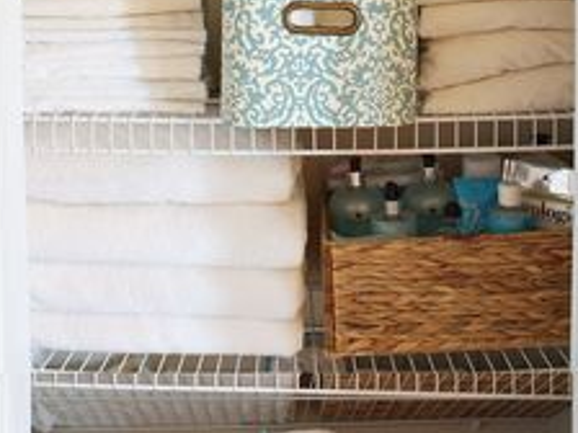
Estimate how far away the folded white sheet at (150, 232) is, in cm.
252.7
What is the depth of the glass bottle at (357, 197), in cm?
260.7
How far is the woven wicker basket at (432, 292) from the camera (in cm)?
249.2
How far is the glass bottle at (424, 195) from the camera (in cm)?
262.5
